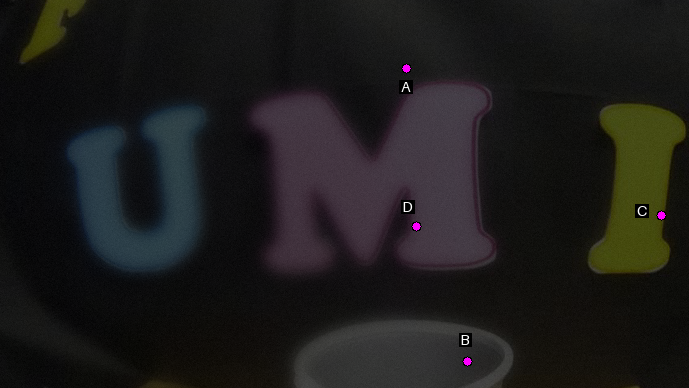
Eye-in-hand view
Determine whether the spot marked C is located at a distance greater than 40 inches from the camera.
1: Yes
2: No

2

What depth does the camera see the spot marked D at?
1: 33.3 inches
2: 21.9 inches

2

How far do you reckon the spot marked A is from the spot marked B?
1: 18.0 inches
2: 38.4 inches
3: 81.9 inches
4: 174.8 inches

1

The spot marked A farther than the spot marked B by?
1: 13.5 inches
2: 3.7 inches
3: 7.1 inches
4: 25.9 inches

3

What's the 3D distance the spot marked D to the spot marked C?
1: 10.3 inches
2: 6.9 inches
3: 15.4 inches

3

